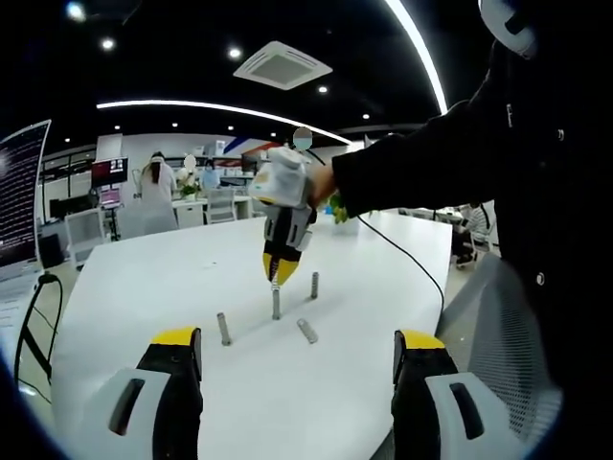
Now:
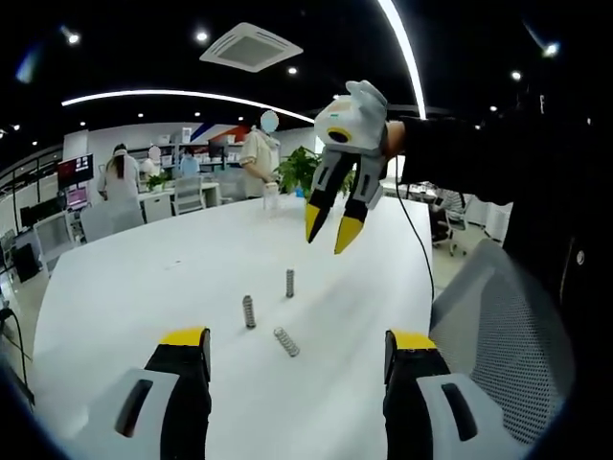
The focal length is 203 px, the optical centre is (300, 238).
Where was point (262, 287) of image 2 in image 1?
[290, 286]
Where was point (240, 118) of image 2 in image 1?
[273, 134]
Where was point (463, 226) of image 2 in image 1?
[487, 248]
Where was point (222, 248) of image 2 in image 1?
[255, 254]
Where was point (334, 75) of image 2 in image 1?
[364, 95]
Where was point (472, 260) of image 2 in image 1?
[477, 273]
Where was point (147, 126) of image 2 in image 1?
[181, 136]
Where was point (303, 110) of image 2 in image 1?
[335, 129]
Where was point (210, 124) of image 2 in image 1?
[243, 138]
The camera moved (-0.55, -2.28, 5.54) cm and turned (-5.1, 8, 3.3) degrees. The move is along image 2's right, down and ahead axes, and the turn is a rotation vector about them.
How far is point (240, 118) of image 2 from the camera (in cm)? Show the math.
In image 1: (273, 134)
Lens distortion: too large to triangulate
Depth by eye ~ 537.7 cm
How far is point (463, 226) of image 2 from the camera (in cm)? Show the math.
In image 1: (487, 248)
Lens distortion: too large to triangulate
Depth by eye ~ 224.4 cm
